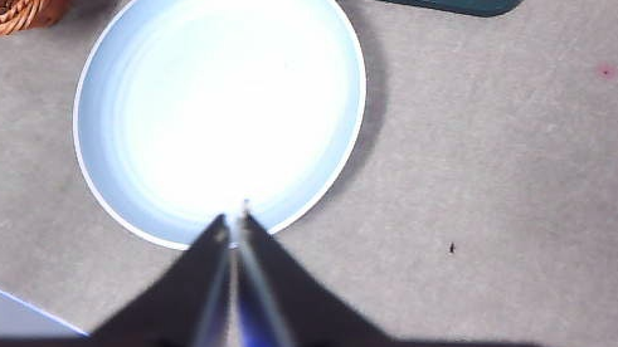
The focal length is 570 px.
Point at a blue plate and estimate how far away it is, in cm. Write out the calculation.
Position in the image: (111, 185)
Edge pixels: (73, 128), (365, 74)
Size in pixels = √((365 - 73)² + (128 - 74)²) = 297 px
Real size ≈ 20.1 cm
Distance from the camera = focal length · real size / size in pixels = 570 · 20.1 / 297 = 38.6 cm
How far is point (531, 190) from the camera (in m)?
0.318
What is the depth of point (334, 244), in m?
0.340
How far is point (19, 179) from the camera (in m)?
0.423
